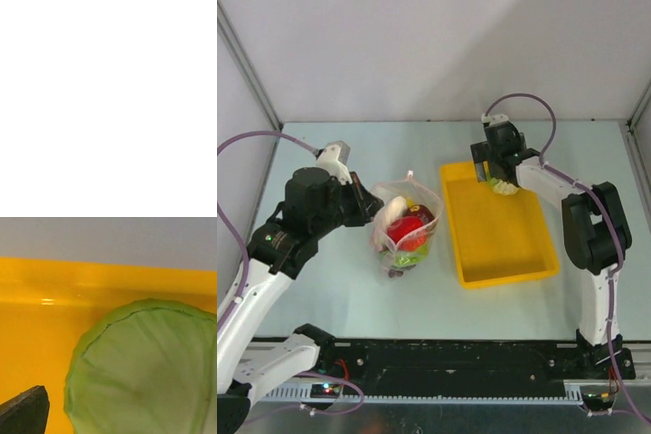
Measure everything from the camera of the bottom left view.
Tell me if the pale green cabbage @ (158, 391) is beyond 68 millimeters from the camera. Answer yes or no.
Yes
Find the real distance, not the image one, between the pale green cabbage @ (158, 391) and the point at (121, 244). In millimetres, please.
120 millimeters
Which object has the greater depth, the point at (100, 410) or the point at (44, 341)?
The point at (44, 341)
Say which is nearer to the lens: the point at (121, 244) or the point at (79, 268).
The point at (79, 268)
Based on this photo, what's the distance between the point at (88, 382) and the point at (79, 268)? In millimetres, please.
54 millimeters
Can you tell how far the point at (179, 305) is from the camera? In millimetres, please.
157 millimeters
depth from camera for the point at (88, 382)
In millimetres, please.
145 millimeters
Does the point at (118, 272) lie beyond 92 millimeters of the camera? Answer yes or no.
Yes
